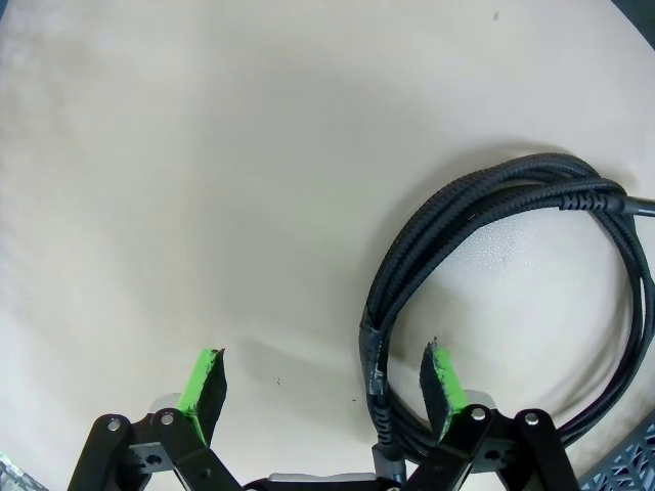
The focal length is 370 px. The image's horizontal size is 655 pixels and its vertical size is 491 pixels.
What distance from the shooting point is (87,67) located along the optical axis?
11.8 centimetres

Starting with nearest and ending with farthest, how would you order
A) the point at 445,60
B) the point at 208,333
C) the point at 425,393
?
the point at 445,60, the point at 425,393, the point at 208,333

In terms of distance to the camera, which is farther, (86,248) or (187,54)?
(86,248)

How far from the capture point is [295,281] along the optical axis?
0.148 m

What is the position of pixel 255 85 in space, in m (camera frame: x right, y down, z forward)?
(-0.025, -0.059, 0.120)

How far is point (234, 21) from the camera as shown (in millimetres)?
111

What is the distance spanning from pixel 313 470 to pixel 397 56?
0.217m

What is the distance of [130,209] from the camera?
0.141 metres

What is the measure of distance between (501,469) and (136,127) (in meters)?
0.178

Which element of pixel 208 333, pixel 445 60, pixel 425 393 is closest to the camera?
pixel 445 60

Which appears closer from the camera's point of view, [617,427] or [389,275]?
[389,275]

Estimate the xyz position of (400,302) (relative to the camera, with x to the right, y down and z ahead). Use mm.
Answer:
(27, 18, 132)

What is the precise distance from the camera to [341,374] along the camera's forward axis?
0.165m

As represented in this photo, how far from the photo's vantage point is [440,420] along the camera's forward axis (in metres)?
0.109

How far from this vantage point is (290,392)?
17.2 centimetres

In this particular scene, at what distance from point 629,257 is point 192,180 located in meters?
0.188

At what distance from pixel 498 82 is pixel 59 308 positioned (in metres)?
0.235

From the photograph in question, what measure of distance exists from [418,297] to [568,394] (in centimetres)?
11.6

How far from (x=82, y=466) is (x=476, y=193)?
0.142 meters

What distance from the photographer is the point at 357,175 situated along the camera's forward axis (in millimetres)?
130

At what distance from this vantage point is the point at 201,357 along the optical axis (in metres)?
0.131

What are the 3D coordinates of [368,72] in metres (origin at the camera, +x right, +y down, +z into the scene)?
(0.014, -0.062, 0.116)
